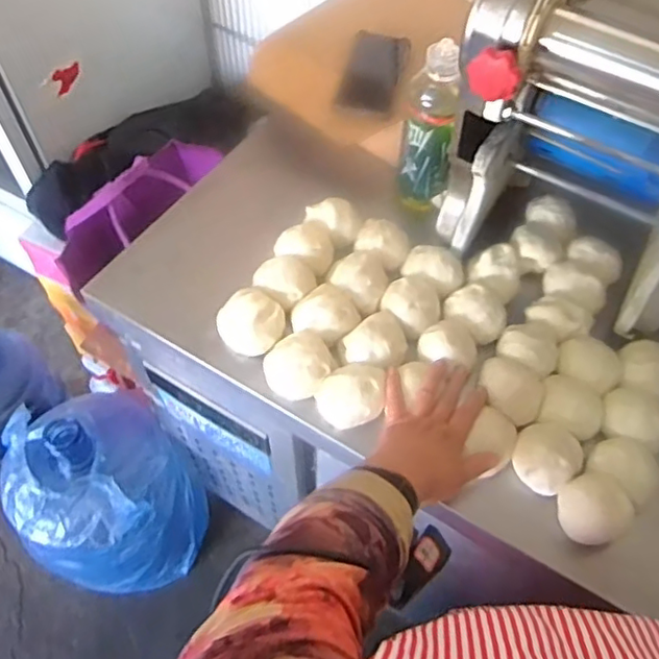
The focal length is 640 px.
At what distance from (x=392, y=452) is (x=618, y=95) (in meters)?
0.387

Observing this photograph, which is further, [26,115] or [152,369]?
[26,115]

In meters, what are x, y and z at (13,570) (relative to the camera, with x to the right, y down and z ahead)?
(-0.657, 0.502, 1.427)

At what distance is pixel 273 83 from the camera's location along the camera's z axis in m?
0.879

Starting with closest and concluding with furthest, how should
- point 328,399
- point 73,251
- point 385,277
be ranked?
point 328,399, point 385,277, point 73,251

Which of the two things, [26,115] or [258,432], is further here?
[26,115]

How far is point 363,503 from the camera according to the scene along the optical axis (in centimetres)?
47.3

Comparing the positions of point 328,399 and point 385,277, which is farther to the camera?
point 385,277

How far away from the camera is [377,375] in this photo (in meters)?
0.680

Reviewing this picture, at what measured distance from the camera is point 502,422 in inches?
25.84

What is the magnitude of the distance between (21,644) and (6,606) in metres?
0.088

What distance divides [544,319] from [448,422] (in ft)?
0.618

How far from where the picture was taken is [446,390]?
2.222 feet

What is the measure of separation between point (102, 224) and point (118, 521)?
47.3 centimetres

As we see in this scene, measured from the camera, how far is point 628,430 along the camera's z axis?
0.664 m

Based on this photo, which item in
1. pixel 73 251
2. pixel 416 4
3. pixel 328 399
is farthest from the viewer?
pixel 73 251

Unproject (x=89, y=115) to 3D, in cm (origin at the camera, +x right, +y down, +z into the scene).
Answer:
(-48.3, -43.4, 131.6)

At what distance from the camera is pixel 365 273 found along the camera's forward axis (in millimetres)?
753

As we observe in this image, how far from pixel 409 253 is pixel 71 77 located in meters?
0.842

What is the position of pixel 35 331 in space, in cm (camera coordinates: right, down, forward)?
(-73.8, 0.1, 168.8)

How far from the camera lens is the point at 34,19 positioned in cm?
114.3

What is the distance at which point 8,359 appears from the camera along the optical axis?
123.5 centimetres

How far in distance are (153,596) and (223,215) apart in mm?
899
